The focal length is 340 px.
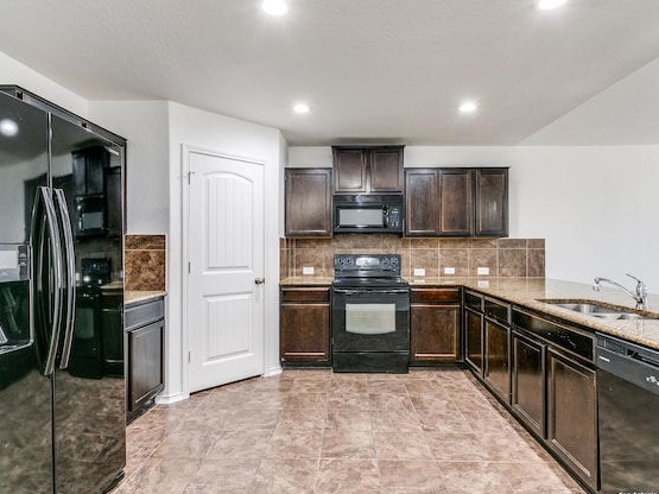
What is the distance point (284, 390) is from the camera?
311 cm

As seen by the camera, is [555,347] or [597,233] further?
[597,233]

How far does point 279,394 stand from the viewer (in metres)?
3.01

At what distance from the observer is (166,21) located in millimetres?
1833

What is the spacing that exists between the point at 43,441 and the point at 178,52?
2.11m

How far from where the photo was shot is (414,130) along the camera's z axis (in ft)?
11.6

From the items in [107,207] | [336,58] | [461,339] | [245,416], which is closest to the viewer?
[107,207]

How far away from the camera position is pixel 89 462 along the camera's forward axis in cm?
169

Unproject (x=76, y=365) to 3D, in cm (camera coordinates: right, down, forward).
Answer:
(-114, 53, 159)

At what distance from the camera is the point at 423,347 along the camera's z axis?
3.53 m

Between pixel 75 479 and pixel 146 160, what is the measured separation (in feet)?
7.36

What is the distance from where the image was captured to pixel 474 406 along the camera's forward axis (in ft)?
9.01

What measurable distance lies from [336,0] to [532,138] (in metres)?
3.09

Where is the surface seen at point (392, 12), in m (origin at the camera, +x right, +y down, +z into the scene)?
(0.32, -1.17, 1.71)

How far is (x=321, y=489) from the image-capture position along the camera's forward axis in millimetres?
1831

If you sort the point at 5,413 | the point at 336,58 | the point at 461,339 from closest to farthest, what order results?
the point at 5,413
the point at 336,58
the point at 461,339

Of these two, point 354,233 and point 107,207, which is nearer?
point 107,207

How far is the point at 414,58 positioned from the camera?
84.5 inches

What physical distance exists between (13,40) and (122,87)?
0.66 meters

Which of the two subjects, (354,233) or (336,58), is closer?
(336,58)

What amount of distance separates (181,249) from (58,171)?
4.94ft

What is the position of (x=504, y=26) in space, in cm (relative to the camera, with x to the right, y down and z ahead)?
(93, -118, 180)

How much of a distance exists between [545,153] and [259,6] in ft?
12.3
